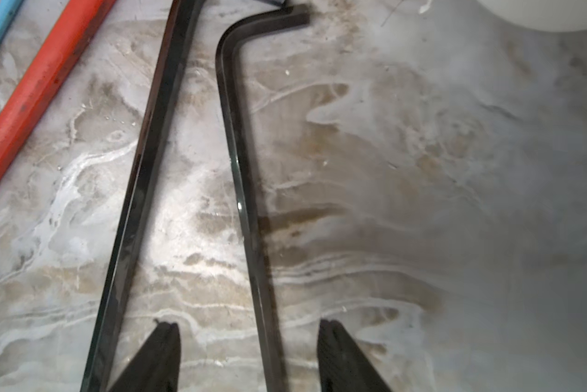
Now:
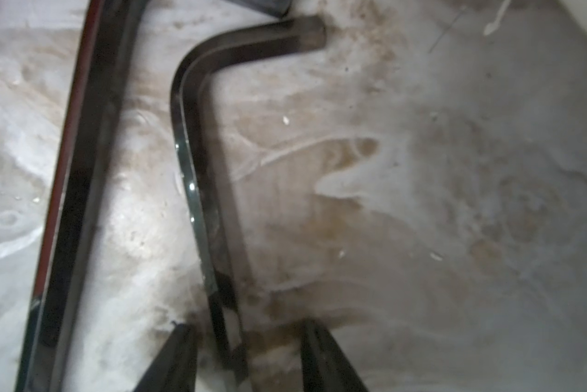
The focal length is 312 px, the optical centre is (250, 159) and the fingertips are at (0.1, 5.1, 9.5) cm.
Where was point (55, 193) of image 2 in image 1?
[145, 118]
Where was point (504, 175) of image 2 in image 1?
[440, 108]
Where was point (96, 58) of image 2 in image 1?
[175, 34]
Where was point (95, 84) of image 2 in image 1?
[173, 49]
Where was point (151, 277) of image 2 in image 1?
[199, 176]
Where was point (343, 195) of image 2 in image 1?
[325, 122]
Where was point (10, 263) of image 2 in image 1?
[115, 164]
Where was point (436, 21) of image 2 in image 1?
[386, 5]
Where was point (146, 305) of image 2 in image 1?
[195, 195]
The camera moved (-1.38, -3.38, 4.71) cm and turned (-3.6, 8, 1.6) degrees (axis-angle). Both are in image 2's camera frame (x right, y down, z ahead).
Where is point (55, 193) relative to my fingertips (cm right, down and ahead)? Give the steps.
Match in image 1: (145, 118)
Lens distortion: small
Without the rotation = (145, 118) rotated by (3.6, -8, -1.6) degrees = (91, 99)
Parallax in y = 99 - 193 = -94 px
Pixels from centre = 99 - 159 = -60 px
Depth = (focal length × move down - pixels from centre × move ahead) / parallax = (312 × (-3.38) - (-60) × 4.71) / (-94) = (-1054.56 - (-282.6)) / (-94) = -771.96 / (-94) = 8.2 cm
Right of the camera = (x - centre x) × depth / focal length = (55 - 250) × 8.2 / 312 = -5.1 cm
Down from the camera = (y - centre y) × depth / focal length = (193 - 159) × 8.2 / 312 = 0.9 cm
Offset = (right, down, depth) - fingertips = (-5.1, 0.9, 8.2) - (0.1, 5.1, 9.5) = (-5.2, -4.2, -1.3) cm
If I closed now, would that point be between the fingertips? no
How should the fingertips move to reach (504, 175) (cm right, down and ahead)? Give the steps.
Match in image 1: (440, 108)
Lens distortion: small
Without the rotation = (440, 108) rotated by (3.6, -8, -1.6) degrees = (385, 88)
Parallax in x = 385 - 504 = -119 px
Pixels from centre = 385 - 250 = 135 px
Depth = (focal length × move right - pixels from centre × move ahead) / parallax = (312 × (-1.38) - 135 × 4.71) / (-119) = (-430.56 - 635.85) / (-119) = -1066.41 / (-119) = 9.0 cm
Right of the camera = (x - centre x) × depth / focal length = (504 - 250) × 9.0 / 312 = 7.3 cm
Down from the camera = (y - centre y) × depth / focal length = (175 - 159) × 9.0 / 312 = 0.5 cm
Offset = (right, down, depth) - fingertips = (7.3, 0.5, 9.0) - (0.1, 5.1, 9.5) = (7.2, -4.6, -0.5) cm
If I closed now, would that point be between the fingertips? no
